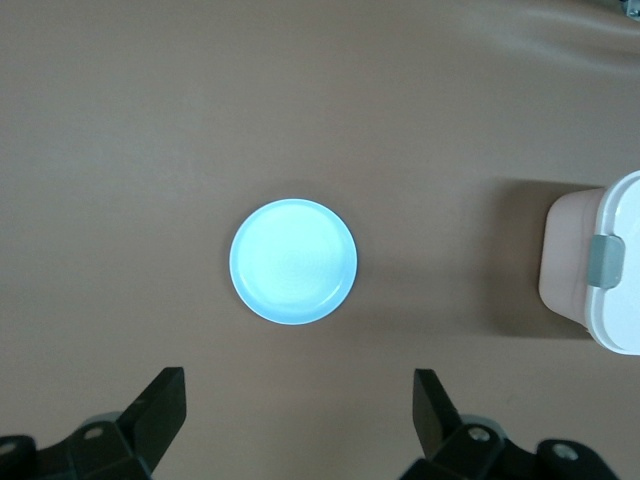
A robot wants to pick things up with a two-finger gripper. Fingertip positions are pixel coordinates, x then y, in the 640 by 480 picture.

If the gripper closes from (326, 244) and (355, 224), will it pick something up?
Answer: Yes

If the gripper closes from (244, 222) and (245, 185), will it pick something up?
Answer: No

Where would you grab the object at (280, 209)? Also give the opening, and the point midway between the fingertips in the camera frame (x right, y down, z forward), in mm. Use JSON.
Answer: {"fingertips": [[331, 249], [358, 240]], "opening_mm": 43, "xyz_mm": [34, 1, 589]}

